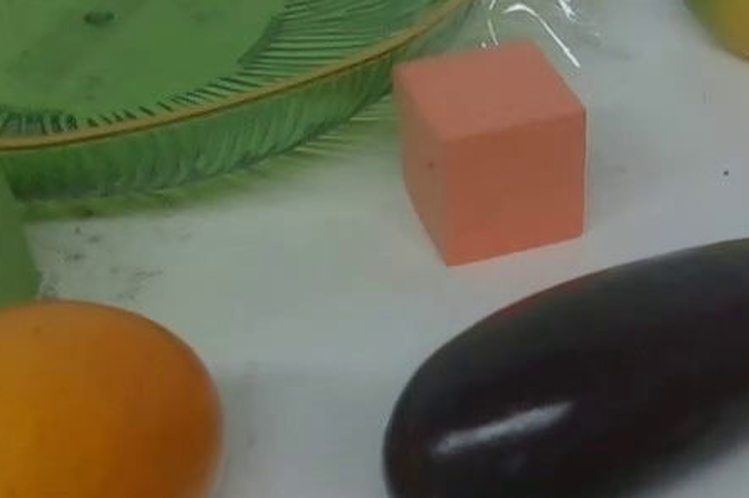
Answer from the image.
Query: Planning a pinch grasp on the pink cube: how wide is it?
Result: 4.5 cm
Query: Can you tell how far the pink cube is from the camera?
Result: 33.5 cm
